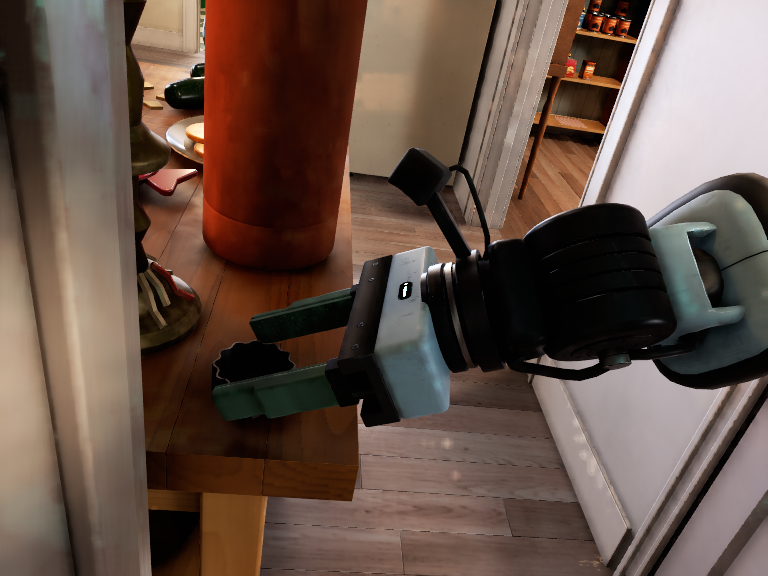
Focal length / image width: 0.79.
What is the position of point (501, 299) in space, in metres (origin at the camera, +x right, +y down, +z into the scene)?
(0.061, 0.006, 0.320)

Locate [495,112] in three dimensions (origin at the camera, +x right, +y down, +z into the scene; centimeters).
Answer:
(48.3, -76.1, 265.9)

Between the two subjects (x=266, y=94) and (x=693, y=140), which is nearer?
(x=266, y=94)

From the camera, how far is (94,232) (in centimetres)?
16.4

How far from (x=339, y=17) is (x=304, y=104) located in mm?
66

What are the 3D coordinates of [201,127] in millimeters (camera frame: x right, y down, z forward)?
(-226, -199, 759)

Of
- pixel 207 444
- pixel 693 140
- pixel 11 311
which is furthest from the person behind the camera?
pixel 693 140

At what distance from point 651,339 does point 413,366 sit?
0.124m

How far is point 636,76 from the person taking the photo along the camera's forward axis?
4.941 feet

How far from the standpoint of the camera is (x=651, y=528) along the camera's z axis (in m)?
1.248

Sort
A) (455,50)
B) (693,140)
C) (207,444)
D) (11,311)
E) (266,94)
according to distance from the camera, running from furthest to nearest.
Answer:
(455,50)
(693,140)
(266,94)
(207,444)
(11,311)

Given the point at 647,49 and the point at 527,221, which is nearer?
the point at 647,49

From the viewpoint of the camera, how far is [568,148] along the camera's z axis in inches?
172.82

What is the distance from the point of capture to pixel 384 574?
1301 mm

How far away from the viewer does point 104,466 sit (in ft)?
0.649

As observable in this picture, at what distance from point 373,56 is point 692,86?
1.857m

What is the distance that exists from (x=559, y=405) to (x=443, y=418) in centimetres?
32.9

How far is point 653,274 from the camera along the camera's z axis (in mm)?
309

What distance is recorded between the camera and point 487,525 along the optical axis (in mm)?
1454

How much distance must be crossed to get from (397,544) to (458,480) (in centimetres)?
26.1

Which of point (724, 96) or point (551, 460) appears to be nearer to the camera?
point (724, 96)

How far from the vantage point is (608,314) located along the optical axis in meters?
0.297

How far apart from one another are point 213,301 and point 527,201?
9.983 ft
